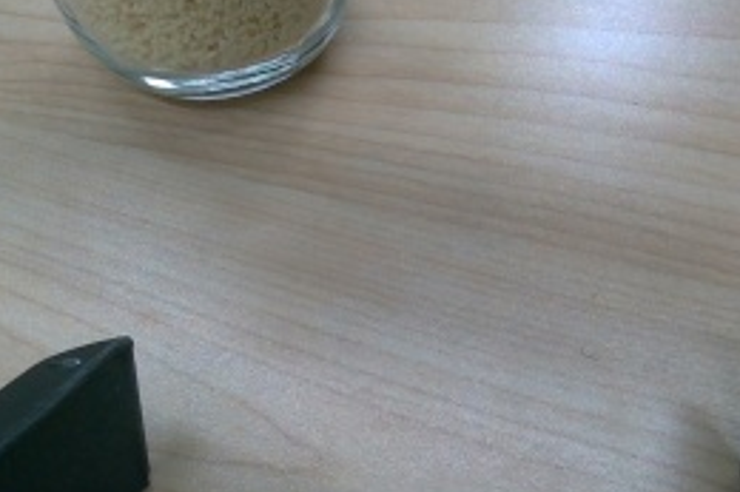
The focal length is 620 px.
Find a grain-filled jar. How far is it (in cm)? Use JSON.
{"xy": [206, 38], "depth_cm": 11.1}
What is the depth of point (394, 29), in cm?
14.2
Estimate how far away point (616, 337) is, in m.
0.106
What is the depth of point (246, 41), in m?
0.113
